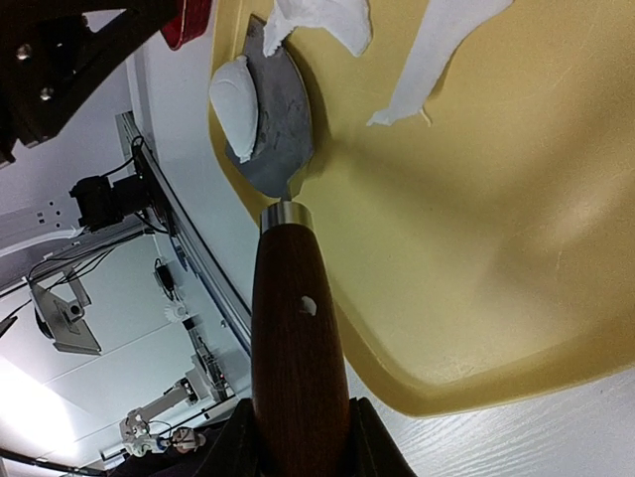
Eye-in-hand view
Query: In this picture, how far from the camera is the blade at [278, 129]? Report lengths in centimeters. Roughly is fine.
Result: I'd estimate 16 centimeters.
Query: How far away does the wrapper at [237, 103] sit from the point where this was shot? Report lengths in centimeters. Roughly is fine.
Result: Close to 16 centimeters.
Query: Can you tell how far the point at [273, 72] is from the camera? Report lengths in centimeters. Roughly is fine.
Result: The depth is 15 centimeters.
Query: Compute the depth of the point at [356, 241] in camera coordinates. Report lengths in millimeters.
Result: I'd estimate 155 millimeters.
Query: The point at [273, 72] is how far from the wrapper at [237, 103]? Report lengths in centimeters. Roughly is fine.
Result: It comes to 3 centimeters.
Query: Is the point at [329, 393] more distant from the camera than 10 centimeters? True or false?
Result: false
